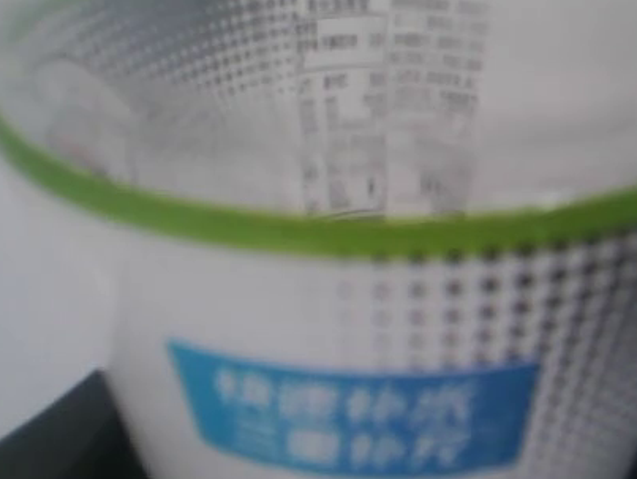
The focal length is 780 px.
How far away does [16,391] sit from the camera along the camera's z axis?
0.870 ft

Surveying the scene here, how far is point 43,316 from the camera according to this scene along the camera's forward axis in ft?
0.95

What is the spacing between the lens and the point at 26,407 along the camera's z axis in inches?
10.21

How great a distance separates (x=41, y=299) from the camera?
0.978 ft
